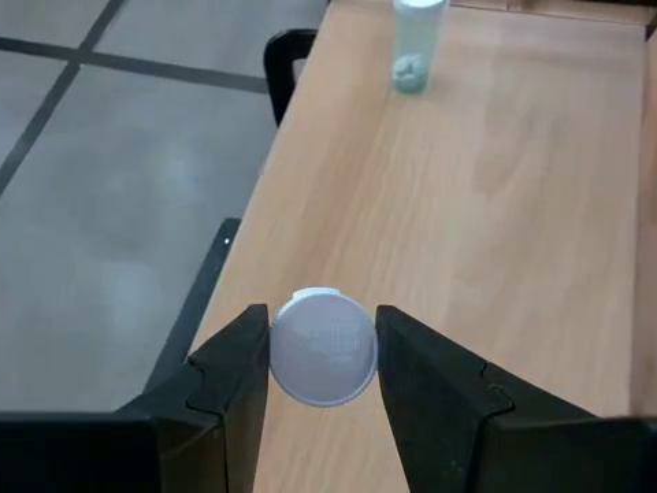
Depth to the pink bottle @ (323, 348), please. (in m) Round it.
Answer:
0.10 m.
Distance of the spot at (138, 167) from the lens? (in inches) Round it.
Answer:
58 in.
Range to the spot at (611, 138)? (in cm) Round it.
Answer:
25 cm.
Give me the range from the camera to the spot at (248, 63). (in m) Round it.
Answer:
1.65 m.
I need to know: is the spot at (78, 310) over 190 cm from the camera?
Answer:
No.
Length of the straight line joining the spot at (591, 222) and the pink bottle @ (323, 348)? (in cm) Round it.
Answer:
19 cm.
